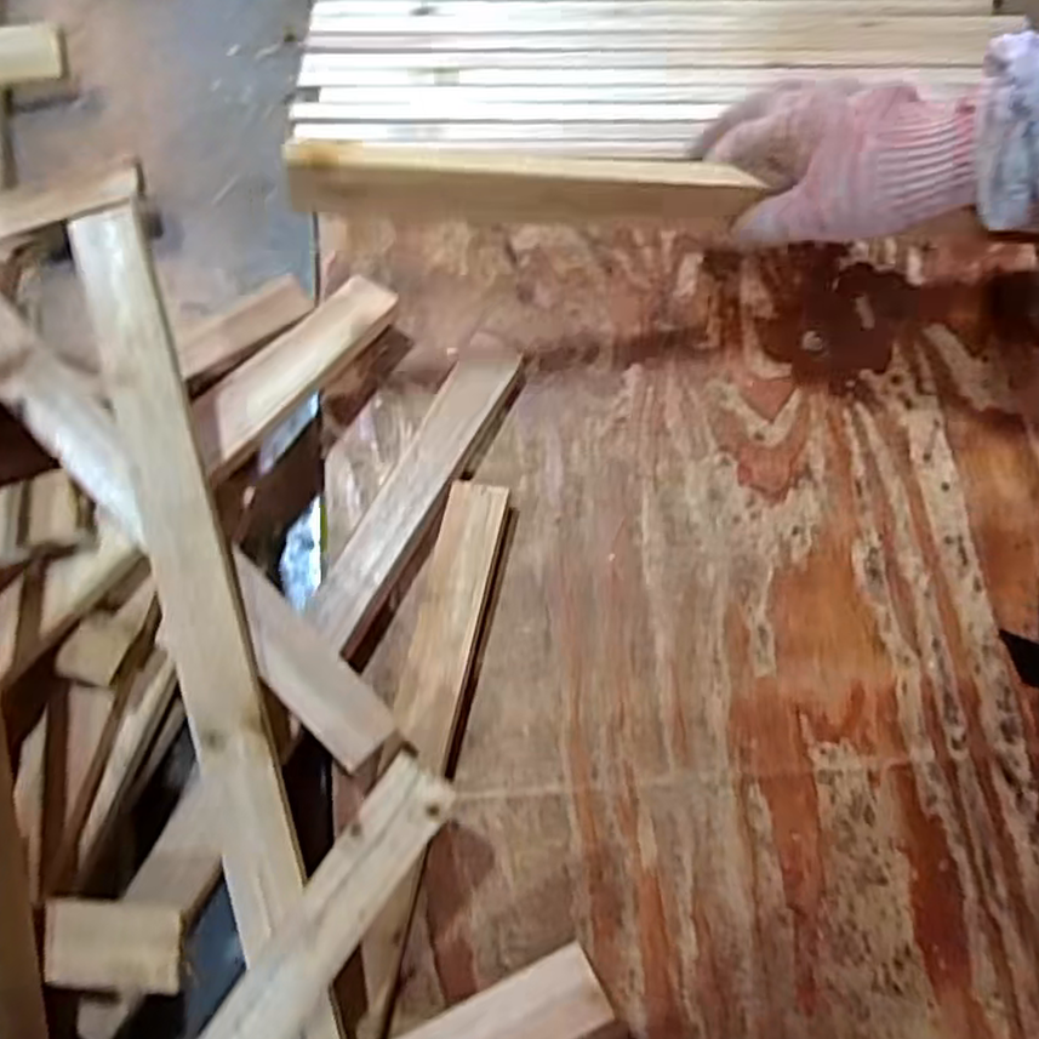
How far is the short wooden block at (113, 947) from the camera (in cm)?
46.2
